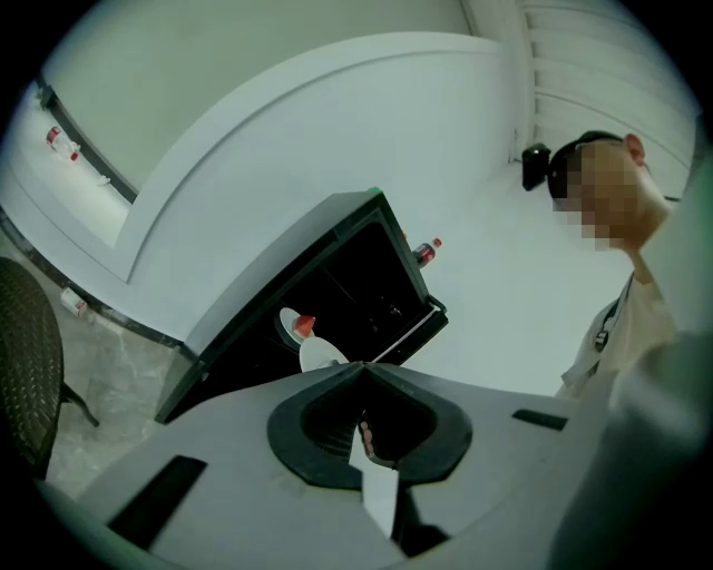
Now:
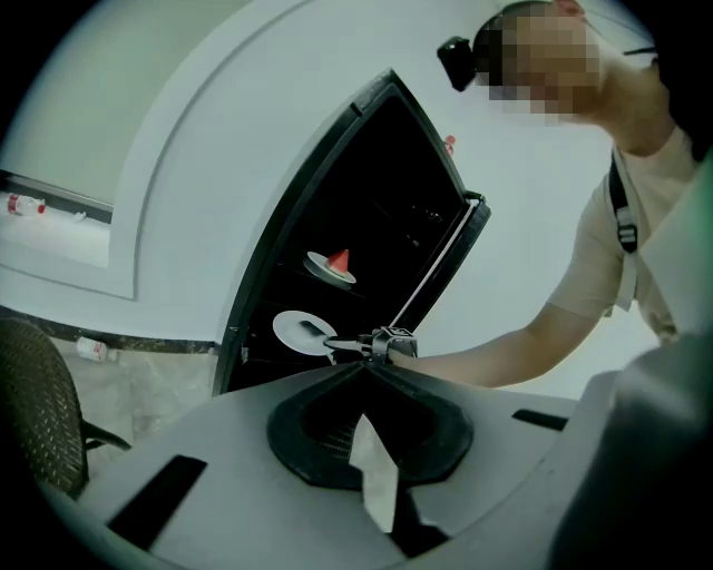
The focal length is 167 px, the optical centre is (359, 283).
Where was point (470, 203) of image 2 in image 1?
[433, 307]
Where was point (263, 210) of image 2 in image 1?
[258, 255]
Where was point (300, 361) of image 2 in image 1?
hidden
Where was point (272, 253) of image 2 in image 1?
[243, 326]
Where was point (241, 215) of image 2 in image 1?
[238, 253]
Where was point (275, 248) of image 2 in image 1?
[247, 324]
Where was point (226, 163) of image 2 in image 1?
[238, 205]
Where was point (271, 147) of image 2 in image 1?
[280, 203]
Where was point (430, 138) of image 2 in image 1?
[401, 258]
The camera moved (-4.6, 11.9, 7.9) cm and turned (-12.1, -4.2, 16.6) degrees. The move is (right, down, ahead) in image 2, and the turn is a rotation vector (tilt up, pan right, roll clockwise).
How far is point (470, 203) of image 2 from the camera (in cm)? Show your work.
Match in image 1: (433, 307)
Lens distortion: too large to triangulate
Estimated depth: about 36.9 cm
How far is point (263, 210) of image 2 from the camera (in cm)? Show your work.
Match in image 1: (258, 255)
Lens distortion: too large to triangulate
Estimated depth: about 46.7 cm
